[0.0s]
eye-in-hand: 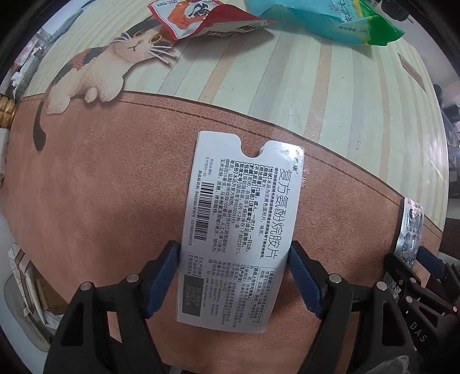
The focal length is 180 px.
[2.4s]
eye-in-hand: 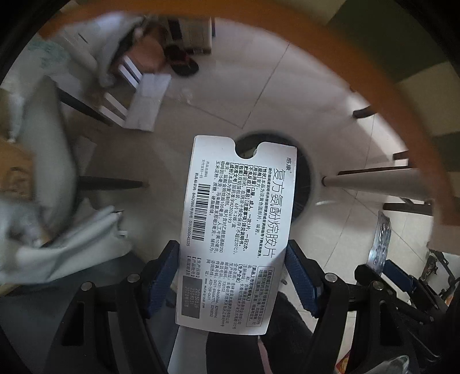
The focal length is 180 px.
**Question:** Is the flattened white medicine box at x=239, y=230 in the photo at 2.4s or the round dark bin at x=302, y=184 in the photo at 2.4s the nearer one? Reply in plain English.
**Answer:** The flattened white medicine box sits closer.

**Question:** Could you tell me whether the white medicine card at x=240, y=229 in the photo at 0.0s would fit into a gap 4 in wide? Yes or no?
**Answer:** Yes.

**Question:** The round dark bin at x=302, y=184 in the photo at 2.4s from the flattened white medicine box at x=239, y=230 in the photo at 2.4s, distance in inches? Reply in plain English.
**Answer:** Approximately 13.8 in.

